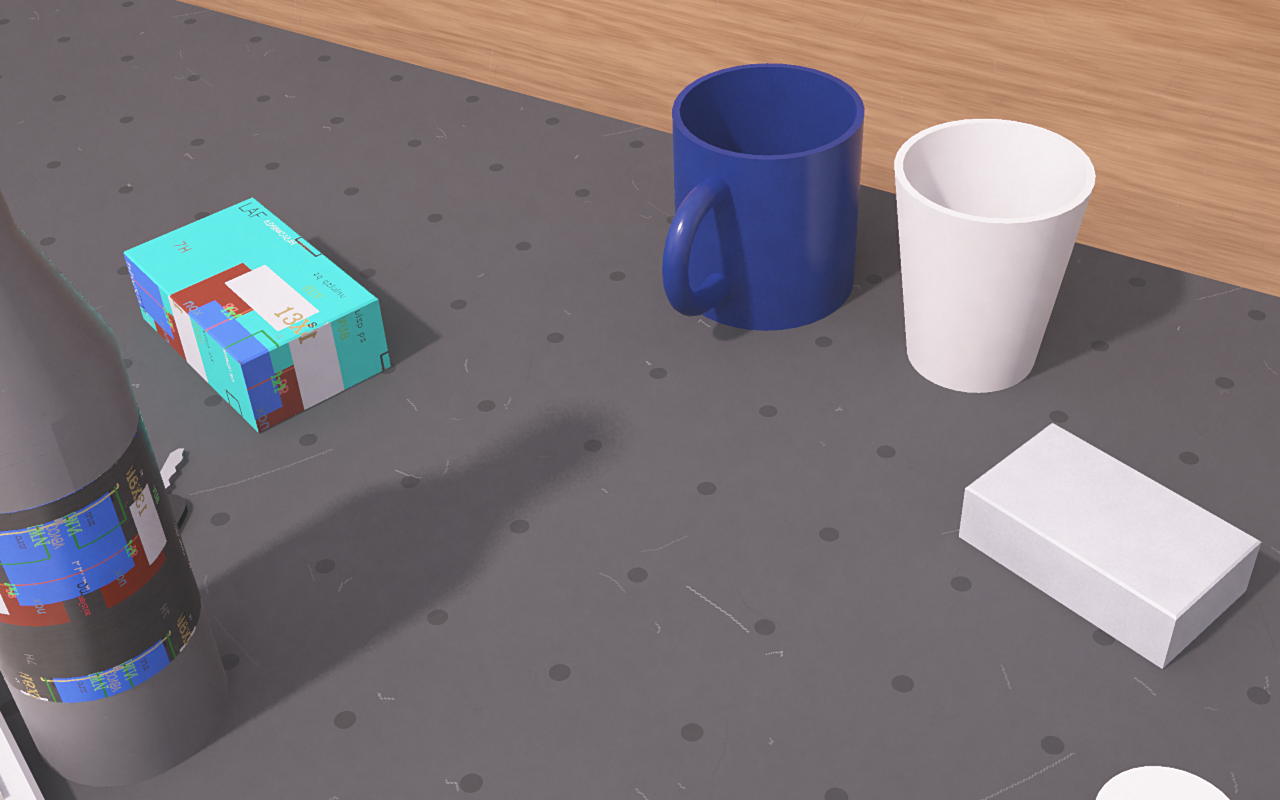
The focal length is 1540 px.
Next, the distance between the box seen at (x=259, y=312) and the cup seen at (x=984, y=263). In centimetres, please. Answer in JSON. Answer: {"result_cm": 27.1}
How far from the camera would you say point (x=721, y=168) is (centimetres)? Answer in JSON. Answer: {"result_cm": 58.0}
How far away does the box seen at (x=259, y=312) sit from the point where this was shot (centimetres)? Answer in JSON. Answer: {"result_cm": 58.7}
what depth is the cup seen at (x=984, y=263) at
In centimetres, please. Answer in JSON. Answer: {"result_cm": 54.0}
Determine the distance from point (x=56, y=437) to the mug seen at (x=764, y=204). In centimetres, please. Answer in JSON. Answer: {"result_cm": 29.1}
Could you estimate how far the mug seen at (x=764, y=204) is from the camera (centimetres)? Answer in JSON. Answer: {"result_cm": 58.4}
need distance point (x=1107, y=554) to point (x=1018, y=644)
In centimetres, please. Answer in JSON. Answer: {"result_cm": 4.0}
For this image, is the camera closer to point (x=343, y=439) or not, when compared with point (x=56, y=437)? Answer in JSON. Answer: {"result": false}
